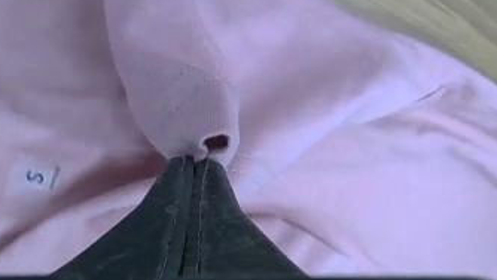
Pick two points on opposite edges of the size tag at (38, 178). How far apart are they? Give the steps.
Physical size ≈ 2.0 cm
Endpoints: (9, 178), (57, 178)
Size in the image = 57 − 9 = 48 px
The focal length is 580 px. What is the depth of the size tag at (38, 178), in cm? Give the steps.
Depth = focal length × physical size / size in the image = 580 × 2.0 / 48 = 24.2 cm
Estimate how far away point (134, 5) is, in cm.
21.2
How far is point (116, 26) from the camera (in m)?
0.211
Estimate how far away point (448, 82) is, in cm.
30.3
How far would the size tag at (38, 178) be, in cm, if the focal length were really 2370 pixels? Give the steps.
Depth = focal length × physical size / size in the image = 2370 × 2.0 / 48 = 98.8 cm
